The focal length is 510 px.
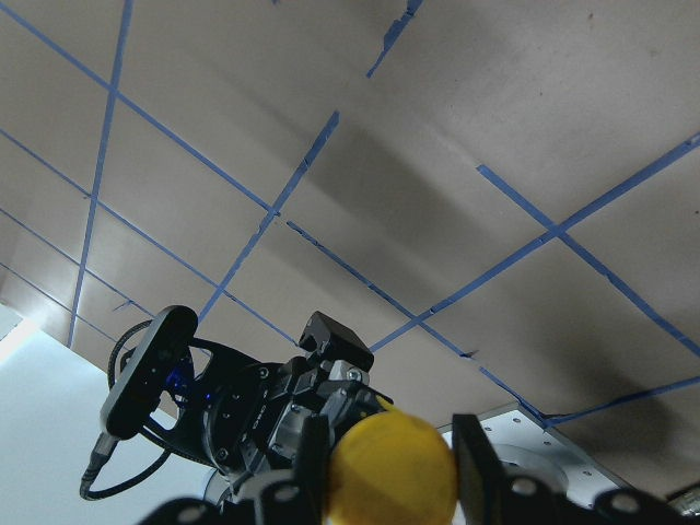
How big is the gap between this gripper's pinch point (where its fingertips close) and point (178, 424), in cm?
20.2

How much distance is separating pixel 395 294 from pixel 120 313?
0.67 meters

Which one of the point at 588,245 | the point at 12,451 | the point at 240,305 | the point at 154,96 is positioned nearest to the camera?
the point at 588,245

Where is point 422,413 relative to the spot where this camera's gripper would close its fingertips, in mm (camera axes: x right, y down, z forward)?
(100, 197, 680)

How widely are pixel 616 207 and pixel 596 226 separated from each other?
28mm

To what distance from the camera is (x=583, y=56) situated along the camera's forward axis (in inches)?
15.13

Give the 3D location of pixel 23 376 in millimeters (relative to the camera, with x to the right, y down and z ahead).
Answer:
(-905, 319, 1368)

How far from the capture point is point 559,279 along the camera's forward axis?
21.23 inches

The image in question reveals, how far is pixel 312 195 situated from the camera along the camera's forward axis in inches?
23.51

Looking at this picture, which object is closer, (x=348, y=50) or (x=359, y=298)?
(x=348, y=50)

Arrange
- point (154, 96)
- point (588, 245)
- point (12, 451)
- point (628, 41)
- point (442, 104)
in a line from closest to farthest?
point (628, 41)
point (442, 104)
point (588, 245)
point (154, 96)
point (12, 451)

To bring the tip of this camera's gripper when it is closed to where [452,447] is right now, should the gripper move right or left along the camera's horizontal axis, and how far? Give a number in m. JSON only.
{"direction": "right", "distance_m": 0.019}

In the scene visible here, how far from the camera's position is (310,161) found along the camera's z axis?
1.850 feet

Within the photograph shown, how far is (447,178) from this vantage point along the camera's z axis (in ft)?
1.66

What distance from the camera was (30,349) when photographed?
1.40 meters

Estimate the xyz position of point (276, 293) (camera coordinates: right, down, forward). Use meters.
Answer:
(-0.122, 0.052, 0.769)

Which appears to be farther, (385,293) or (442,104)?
(385,293)

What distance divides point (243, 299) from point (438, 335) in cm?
32.5

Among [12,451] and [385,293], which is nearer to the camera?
[385,293]

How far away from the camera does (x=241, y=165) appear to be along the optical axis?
2.001ft

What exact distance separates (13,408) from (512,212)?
140.2 centimetres

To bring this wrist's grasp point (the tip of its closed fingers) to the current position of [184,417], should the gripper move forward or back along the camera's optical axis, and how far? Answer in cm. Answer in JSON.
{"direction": "forward", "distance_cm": 15.6}

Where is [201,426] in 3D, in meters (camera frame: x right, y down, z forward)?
(-0.094, 0.102, 0.308)

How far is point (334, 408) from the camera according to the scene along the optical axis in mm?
208

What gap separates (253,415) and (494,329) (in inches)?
16.20

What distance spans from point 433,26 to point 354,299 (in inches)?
15.19

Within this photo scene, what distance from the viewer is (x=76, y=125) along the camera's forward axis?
2.240ft
